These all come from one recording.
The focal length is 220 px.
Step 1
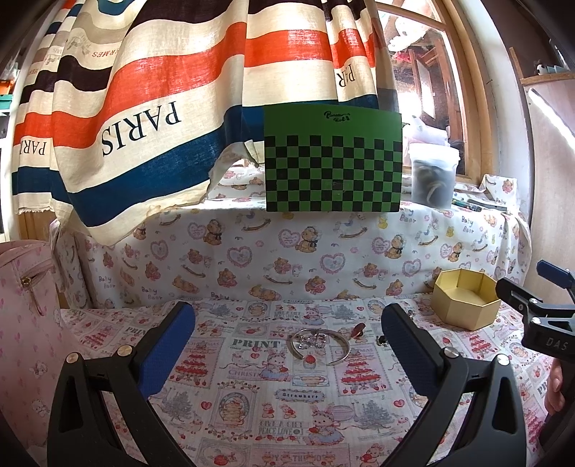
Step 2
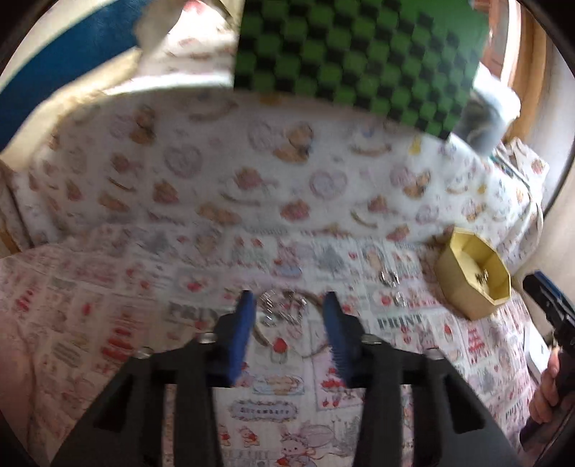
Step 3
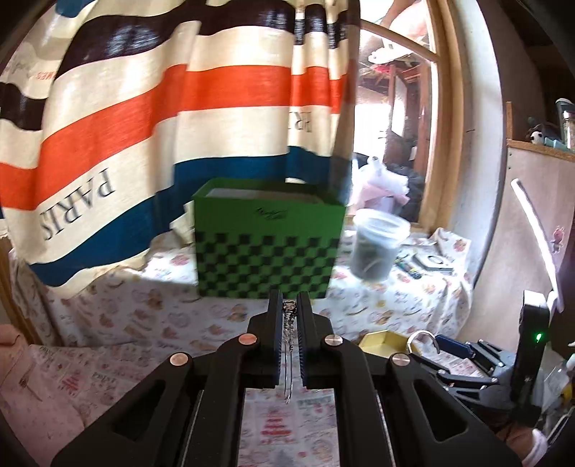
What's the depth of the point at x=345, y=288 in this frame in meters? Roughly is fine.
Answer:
0.33
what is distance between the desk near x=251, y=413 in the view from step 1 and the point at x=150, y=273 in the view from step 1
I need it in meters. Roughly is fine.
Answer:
0.27
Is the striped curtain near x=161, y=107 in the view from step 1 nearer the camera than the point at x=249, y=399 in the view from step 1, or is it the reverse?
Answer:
point at x=249, y=399 in the view from step 1
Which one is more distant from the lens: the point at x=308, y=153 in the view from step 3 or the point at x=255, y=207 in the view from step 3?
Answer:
point at x=308, y=153 in the view from step 3
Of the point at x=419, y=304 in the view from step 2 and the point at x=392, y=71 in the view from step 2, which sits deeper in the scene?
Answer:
point at x=419, y=304 in the view from step 2
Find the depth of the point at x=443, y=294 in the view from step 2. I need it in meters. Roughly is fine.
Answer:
0.21
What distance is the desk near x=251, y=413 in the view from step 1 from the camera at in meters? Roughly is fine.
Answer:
0.14
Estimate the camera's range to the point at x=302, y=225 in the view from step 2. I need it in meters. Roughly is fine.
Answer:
0.23
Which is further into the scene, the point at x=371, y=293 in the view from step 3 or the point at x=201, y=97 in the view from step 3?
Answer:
point at x=371, y=293 in the view from step 3
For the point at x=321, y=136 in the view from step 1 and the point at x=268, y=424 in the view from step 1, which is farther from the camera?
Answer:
point at x=321, y=136 in the view from step 1
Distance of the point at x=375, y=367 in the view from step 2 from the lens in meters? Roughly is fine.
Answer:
0.06
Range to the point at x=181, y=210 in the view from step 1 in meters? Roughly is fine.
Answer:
0.30
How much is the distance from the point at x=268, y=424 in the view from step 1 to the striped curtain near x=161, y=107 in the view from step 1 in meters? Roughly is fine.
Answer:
0.37
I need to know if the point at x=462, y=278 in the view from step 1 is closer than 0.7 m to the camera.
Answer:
Yes.
